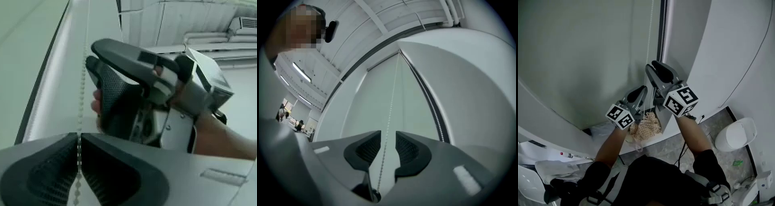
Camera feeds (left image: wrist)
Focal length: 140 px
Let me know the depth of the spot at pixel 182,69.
That's 0.17 m.
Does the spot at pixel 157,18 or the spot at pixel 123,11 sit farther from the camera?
The spot at pixel 157,18 is further away.
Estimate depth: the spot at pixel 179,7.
About 1.55 m from the camera.
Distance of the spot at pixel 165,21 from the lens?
1.71 m from the camera.
